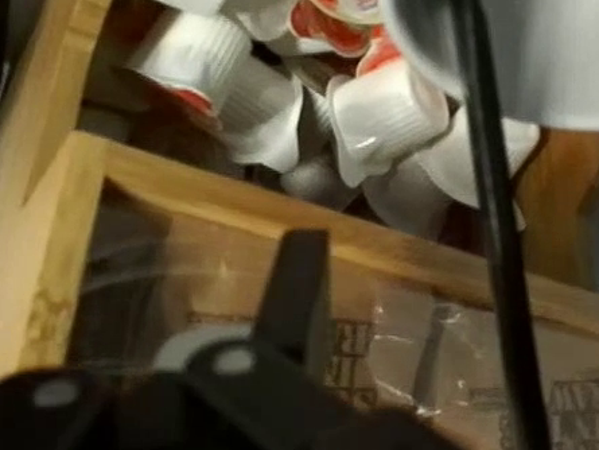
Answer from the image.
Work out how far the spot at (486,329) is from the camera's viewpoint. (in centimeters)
23.2 centimeters

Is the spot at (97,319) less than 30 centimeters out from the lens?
yes

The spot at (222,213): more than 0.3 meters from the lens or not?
no

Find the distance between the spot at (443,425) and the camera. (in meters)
0.230 meters

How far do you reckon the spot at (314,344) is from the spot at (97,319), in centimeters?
6.6 centimeters

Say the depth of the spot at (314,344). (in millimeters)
137 millimeters

